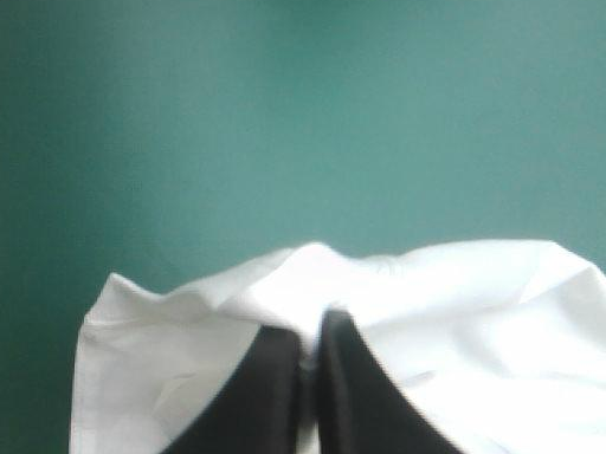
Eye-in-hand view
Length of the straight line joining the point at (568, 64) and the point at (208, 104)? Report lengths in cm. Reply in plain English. Approximately 24.2 cm.
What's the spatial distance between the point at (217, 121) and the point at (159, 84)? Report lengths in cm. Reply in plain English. Around 3.9 cm, point to point.
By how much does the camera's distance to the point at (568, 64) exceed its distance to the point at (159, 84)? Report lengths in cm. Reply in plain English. Estimated 5.9 cm.
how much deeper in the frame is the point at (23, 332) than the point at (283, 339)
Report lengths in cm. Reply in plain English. The point at (23, 332) is 17.8 cm farther back.
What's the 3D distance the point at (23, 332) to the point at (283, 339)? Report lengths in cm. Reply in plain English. Best guess: 22.1 cm.
